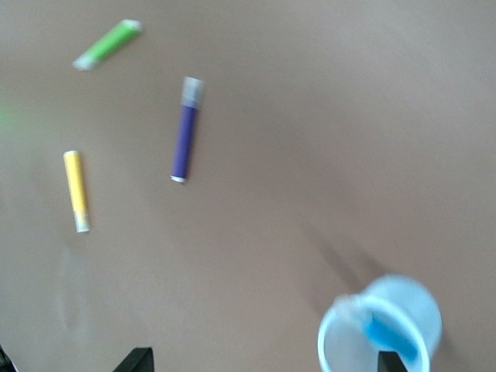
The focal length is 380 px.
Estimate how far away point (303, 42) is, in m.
0.41
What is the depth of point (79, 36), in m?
0.59
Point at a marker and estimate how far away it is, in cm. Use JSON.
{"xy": [192, 86], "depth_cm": 47.5}
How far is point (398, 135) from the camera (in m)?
0.36
